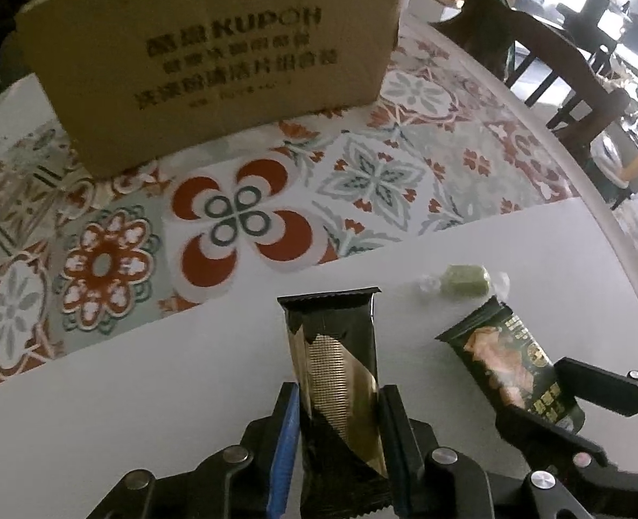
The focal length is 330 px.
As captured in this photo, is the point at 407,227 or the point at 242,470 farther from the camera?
the point at 407,227

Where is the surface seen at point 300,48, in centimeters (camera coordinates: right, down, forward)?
(-1.4, -13.7, 18.2)

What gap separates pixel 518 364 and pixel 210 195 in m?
0.20

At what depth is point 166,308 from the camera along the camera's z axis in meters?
0.16

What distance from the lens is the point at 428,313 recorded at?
6.57 inches

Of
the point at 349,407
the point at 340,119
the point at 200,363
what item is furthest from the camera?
the point at 340,119

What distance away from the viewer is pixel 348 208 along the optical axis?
198 millimetres

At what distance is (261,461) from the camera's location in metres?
0.07

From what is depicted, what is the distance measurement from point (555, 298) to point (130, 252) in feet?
0.89

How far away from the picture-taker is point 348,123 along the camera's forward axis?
0.24 m

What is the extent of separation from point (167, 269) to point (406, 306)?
0.437 ft

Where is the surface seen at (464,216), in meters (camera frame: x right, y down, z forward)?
(0.095, -0.030, 0.202)

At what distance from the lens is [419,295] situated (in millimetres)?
172

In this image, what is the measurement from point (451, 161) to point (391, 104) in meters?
0.07

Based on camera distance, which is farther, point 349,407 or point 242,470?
point 349,407

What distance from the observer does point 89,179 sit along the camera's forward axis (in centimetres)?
20.7

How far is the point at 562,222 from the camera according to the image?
8.31 inches

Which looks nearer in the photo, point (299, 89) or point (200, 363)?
point (200, 363)

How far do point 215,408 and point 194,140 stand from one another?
0.581ft

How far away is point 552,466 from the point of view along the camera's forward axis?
0.263ft

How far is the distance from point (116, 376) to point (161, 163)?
5.78 inches

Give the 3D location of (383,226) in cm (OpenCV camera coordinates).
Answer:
(3.7, -2.0, 19.3)

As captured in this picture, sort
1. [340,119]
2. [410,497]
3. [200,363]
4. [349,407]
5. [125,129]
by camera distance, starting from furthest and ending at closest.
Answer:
[340,119] > [125,129] > [200,363] > [349,407] > [410,497]
